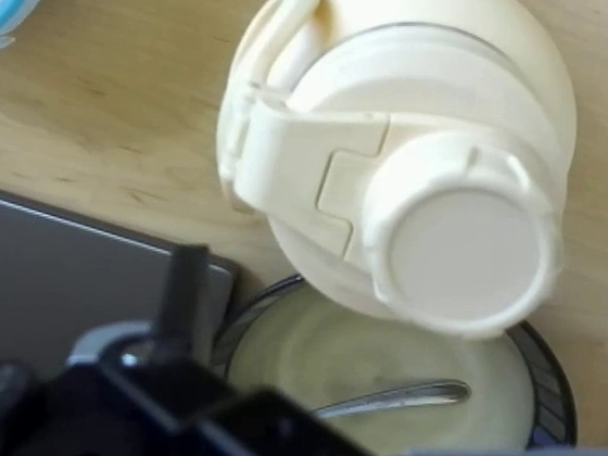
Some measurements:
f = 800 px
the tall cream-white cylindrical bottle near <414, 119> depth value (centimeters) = 17
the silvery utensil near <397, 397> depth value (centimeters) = 46
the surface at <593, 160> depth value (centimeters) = 42
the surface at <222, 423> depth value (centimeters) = 9
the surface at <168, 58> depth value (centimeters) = 41
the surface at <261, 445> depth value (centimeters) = 9
